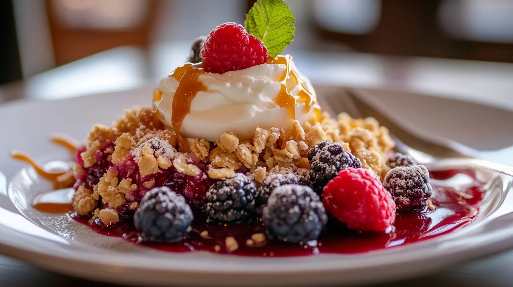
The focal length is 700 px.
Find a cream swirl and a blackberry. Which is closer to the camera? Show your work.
Cream swirl: at (241, 100), depth ~ 25.5 cm
Blackberry: at (294, 214), depth ~ 21.1 cm
Comparison: 21.1 < 25.5
Answer: blackberry
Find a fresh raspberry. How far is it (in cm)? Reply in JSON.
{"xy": [359, 200], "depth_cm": 22.3}
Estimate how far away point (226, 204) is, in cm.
22.8
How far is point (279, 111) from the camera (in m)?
0.26
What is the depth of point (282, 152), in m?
0.25
